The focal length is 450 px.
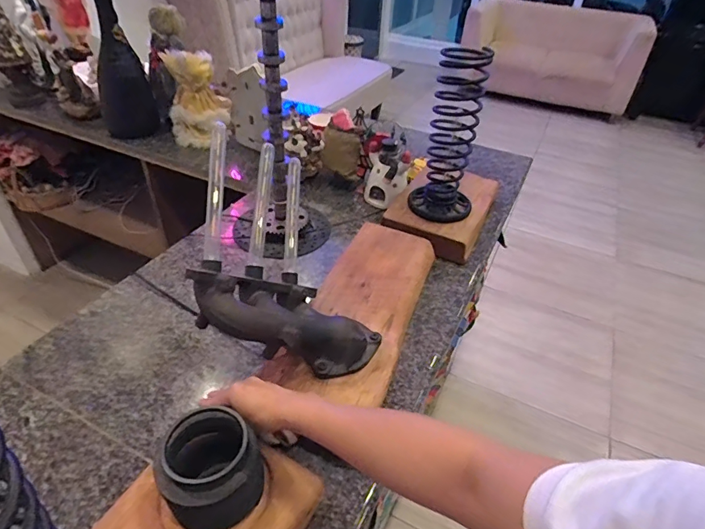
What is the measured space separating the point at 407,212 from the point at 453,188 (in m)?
0.12

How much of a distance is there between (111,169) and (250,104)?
99.4cm

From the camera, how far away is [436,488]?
0.40 meters

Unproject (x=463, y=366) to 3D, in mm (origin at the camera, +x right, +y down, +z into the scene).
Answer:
(479, 437, 1938)

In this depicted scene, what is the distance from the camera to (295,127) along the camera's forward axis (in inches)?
44.76

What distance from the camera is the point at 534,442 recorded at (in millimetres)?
1670

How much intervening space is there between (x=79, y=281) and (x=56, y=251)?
0.576 feet

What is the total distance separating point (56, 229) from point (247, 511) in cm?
198.0

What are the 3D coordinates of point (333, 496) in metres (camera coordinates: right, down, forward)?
(-0.024, 0.294, 0.571)

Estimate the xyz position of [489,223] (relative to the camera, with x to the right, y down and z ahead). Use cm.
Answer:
(33.8, -10.2, 111.1)

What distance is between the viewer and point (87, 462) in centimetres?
58.9

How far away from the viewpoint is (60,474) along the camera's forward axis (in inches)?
22.57

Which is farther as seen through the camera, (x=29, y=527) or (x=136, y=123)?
(x=136, y=123)

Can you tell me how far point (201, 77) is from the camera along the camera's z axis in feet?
4.17

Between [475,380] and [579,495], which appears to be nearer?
[579,495]

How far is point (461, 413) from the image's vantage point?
1738 millimetres

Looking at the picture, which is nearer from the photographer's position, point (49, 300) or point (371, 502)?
point (371, 502)

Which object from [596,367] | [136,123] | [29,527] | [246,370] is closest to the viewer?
[29,527]

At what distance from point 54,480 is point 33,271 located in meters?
2.08

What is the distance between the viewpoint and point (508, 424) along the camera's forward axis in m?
1.74

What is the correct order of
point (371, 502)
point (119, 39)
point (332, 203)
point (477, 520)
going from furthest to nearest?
point (119, 39), point (332, 203), point (371, 502), point (477, 520)

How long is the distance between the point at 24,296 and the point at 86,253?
43.1 cm

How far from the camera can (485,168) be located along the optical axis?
138.8cm
